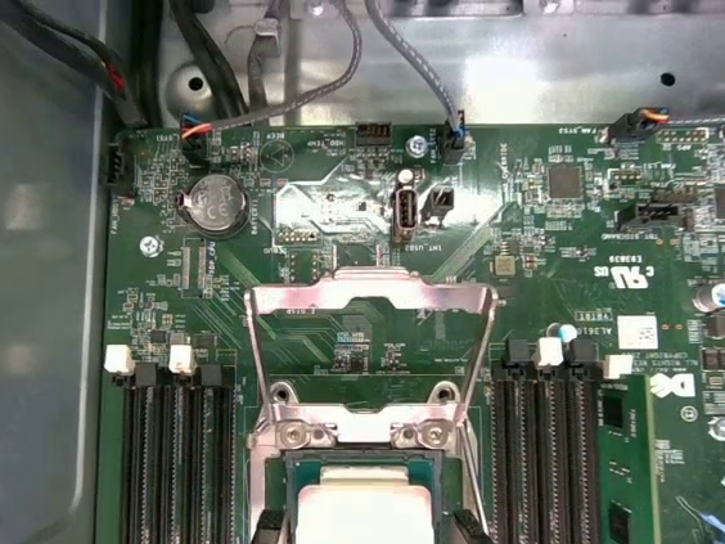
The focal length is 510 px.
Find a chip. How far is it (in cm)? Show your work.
Position in the image: (564, 176)
Edge pixels: (565, 165), (565, 198)
Apparent size = 198 - 165 = 33 px
Physical size ~ 1.2 cm
Depth = focal length * physical size / apparent size = 510 * 1.2 / 33 = 18.5 cm
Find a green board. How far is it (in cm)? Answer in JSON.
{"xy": [530, 230], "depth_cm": 17.8}
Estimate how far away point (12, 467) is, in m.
0.13
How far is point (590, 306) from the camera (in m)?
0.17
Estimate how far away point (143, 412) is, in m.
0.17
